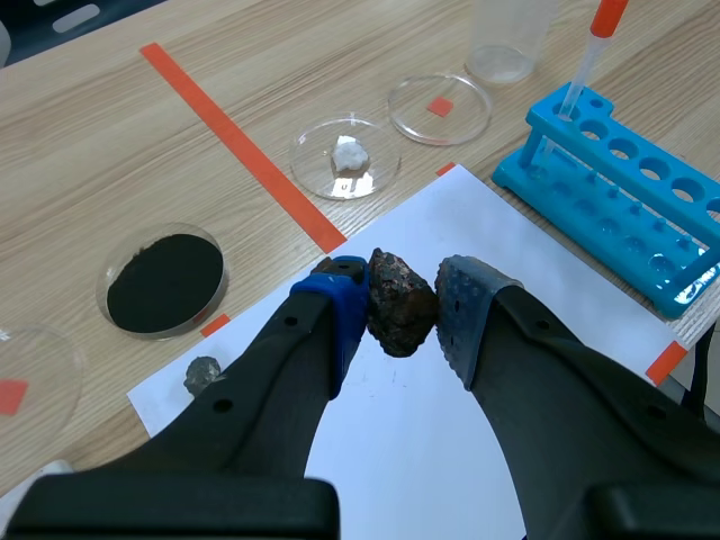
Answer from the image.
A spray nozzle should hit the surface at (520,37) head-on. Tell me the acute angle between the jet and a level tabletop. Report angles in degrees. 2 degrees
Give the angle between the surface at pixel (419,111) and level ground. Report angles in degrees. 0 degrees
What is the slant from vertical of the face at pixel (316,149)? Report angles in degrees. 89 degrees
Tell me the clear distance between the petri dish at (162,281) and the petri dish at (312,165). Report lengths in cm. 8.2 cm
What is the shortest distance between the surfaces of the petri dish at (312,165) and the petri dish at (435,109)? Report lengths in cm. 1.3 cm
